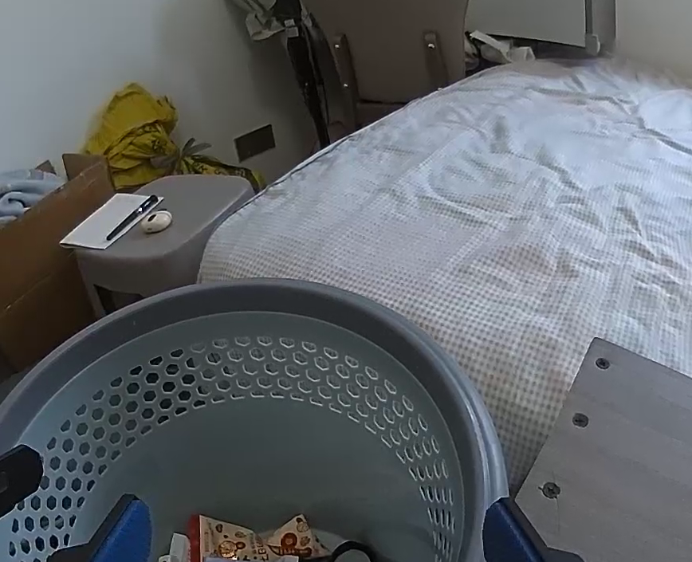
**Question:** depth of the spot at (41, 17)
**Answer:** Approx. 95 cm

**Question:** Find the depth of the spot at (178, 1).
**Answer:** Approx. 124 cm

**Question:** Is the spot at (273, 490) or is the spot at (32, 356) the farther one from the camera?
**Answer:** The spot at (32, 356)

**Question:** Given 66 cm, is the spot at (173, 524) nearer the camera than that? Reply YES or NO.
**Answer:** YES

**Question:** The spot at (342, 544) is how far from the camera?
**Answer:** Approx. 38 cm

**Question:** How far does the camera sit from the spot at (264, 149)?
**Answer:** Approx. 169 cm

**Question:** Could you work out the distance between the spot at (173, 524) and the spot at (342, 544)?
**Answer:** Approx. 15 cm

